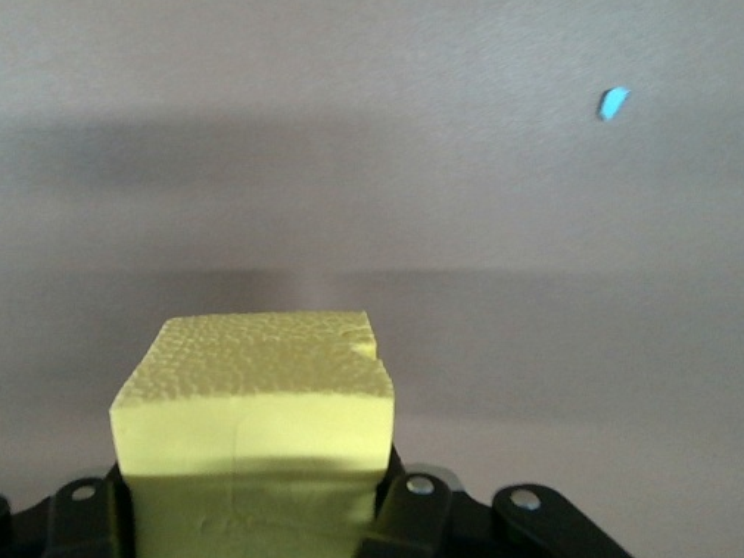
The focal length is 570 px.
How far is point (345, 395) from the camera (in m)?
0.12
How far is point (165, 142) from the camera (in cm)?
23.7
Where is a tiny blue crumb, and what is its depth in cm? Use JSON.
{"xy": [613, 99], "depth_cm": 21.8}
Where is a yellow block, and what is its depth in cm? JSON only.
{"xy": [252, 418], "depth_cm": 11.4}
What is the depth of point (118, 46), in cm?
23.1
